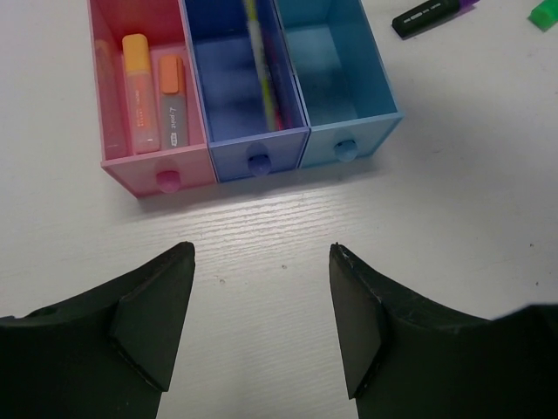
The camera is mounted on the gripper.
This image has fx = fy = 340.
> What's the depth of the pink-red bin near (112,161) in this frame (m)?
0.234 m.
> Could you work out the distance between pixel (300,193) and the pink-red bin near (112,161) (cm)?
15.8 cm.
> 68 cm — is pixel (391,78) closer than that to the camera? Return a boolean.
True
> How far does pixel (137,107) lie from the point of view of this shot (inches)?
12.1 in.
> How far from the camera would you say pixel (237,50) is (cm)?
34.8 cm.
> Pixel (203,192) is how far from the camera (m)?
0.309 m.
